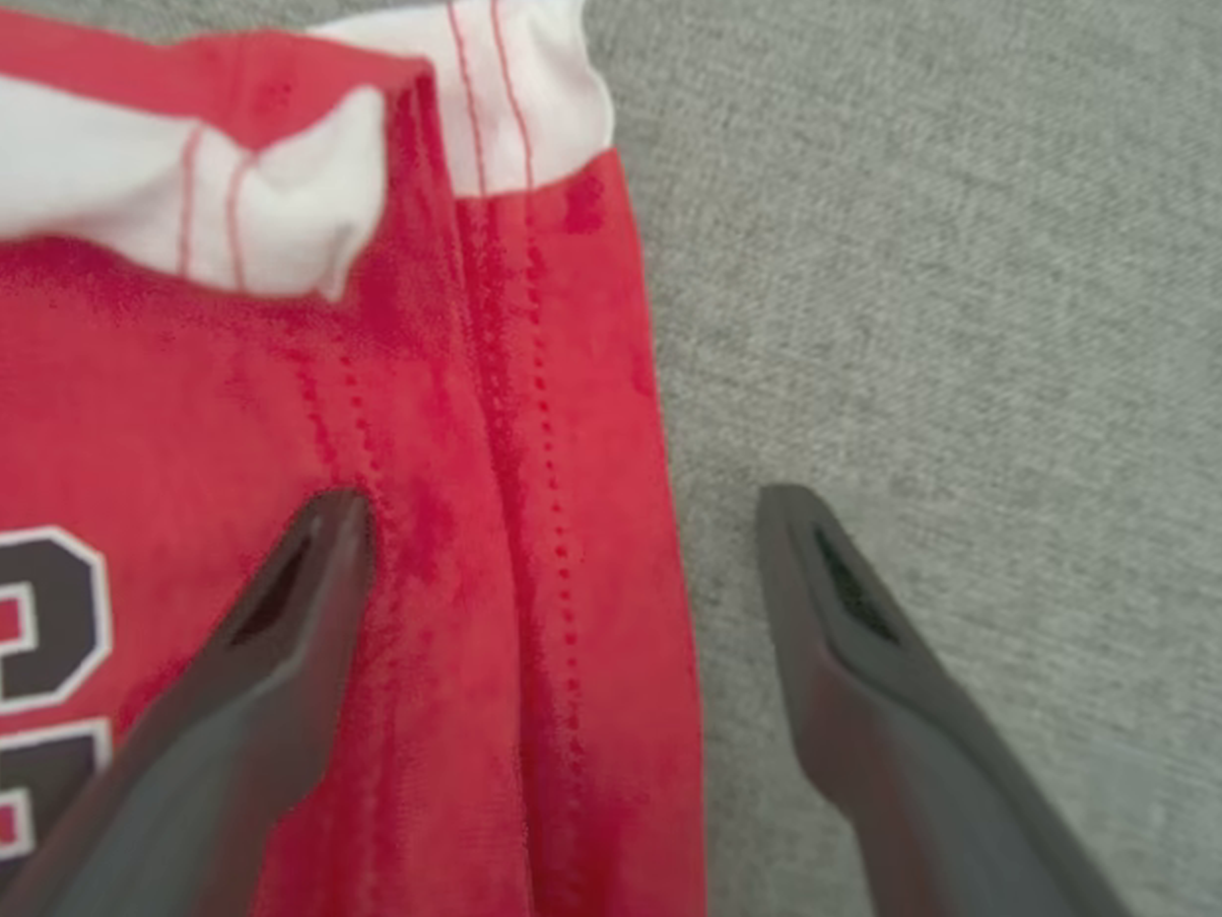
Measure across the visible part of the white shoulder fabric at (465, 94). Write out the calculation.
Actual span ≈ 2.1 cm
Endpoints: (449, 3), (483, 193)
Span in pixels = √((483 - 449)² + (193 - 3)²) = 193 px
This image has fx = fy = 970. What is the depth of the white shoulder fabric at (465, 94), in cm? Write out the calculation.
Depth = focal length × actual span / span in pixels = 970 × 2.1 / 193 = 10.6 cm
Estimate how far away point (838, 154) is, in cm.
11.9
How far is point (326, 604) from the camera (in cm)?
8.7
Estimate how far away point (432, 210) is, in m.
0.103
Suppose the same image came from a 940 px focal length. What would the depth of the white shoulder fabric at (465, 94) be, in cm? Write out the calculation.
Depth = focal length × actual span / span in pixels = 940 × 2.1 / 193 = 10.2 cm
